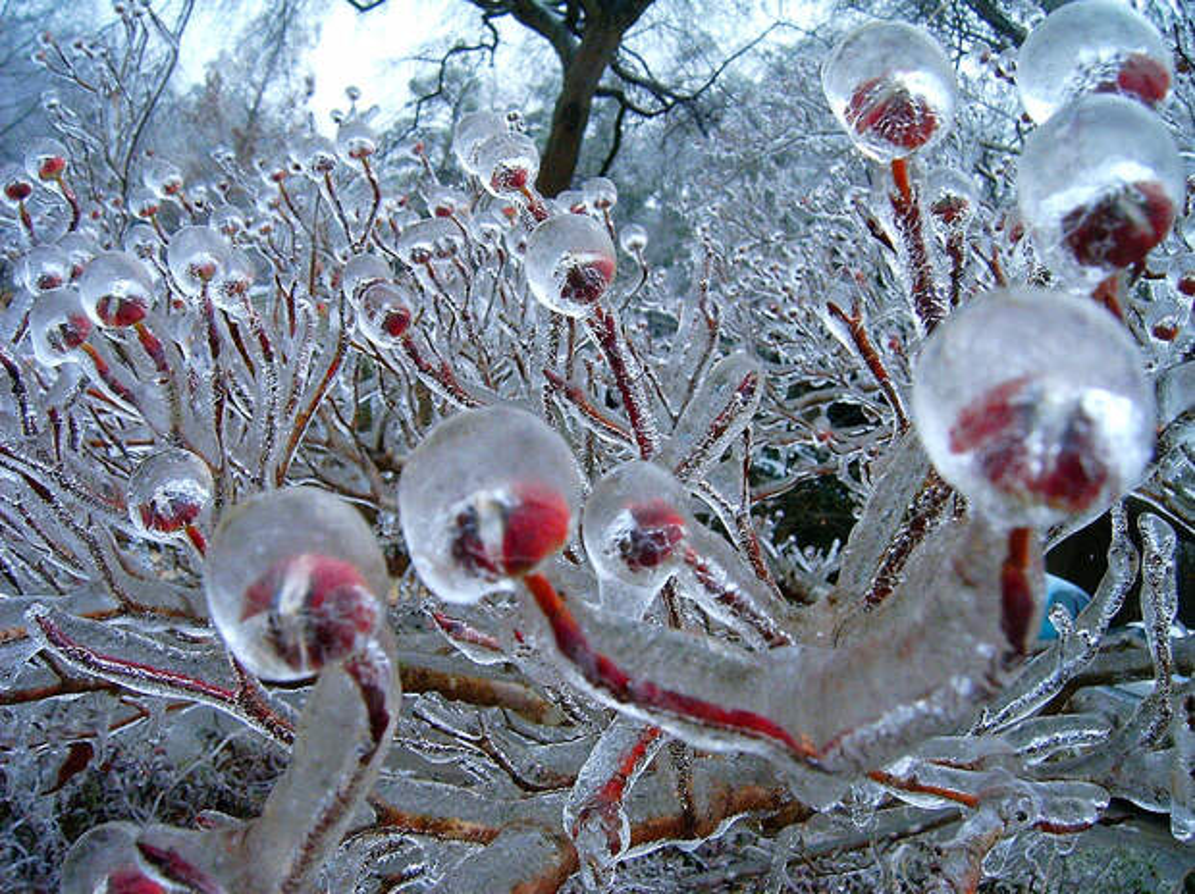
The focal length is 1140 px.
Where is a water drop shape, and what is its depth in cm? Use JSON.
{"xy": [1034, 405], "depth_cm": 9.5}
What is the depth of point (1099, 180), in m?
0.100
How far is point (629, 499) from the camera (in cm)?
11.3
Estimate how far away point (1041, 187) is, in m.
0.101
